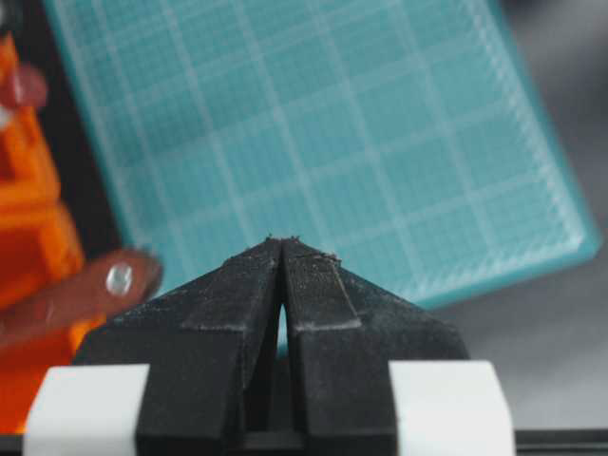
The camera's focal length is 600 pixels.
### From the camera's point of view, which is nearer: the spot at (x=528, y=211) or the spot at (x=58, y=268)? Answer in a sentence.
Of the spot at (x=528, y=211) and the spot at (x=58, y=268), nearest the camera position is the spot at (x=58, y=268).

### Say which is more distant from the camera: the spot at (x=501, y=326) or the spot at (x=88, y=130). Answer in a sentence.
Comparing the spot at (x=88, y=130) and the spot at (x=501, y=326), the more distant object is the spot at (x=88, y=130).

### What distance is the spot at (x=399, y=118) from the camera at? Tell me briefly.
The camera is separated from the spot at (x=399, y=118) by 40.8cm.

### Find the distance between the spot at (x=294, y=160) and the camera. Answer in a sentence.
The distance between the lens and the spot at (x=294, y=160) is 42.2cm.

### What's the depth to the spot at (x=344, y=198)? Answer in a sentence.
The z-distance from the camera to the spot at (x=344, y=198) is 41.4cm.

